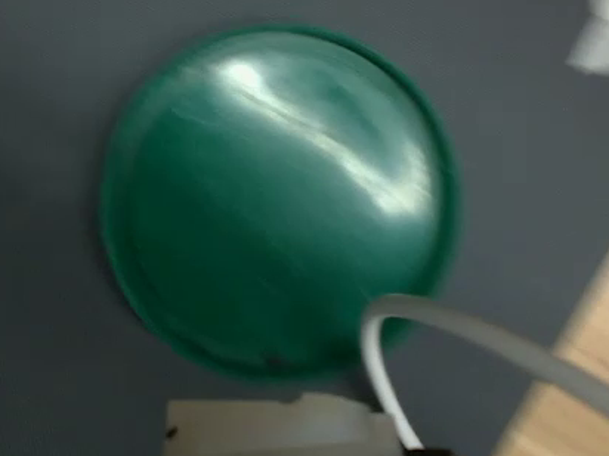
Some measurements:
**Say whether the surface at (150, 230) is located less than 110mm from the camera that shot this.
a) Yes
b) No**
b)

**The lid at (272, 199) — depth?
a) 385mm
b) 223mm**
b)

**What's the camera depth reading for the surface at (12, 210)?
a) 103mm
b) 219mm**
b)

**How far from the camera would you say the surface at (234, 95) is?
a) 422mm
b) 218mm**
b)

**How far back from the lens is the surface at (373, 166)?
a) 224mm
b) 151mm
c) 495mm
d) 333mm**
a)

**Let me know the depth of the surface at (597, 328).
a) 162mm
b) 243mm
c) 108mm**
b)

**What's the depth to the surface at (404, 318)?
a) 107mm
b) 502mm
c) 232mm**
c)

**Give the depth of the surface at (117, 385) relative to the camera.
a) 46mm
b) 134mm
c) 79mm
d) 230mm**
d)

